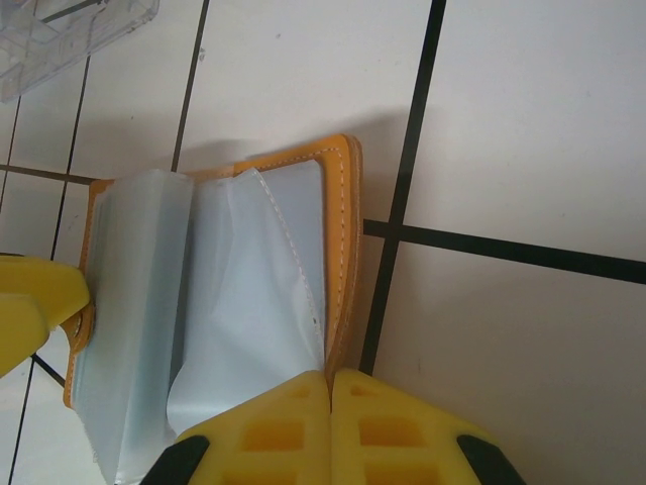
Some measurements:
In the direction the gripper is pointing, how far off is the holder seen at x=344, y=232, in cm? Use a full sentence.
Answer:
The holder seen at x=344, y=232 lies ahead of the gripper tips, along the gripper axis, by 2.1 centimeters.
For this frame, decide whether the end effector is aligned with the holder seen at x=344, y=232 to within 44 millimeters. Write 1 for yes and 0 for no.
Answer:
1
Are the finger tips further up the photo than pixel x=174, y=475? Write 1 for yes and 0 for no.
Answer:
1.
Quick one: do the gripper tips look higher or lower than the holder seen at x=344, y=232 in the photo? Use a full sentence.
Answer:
The gripper tips are lower in the photo.
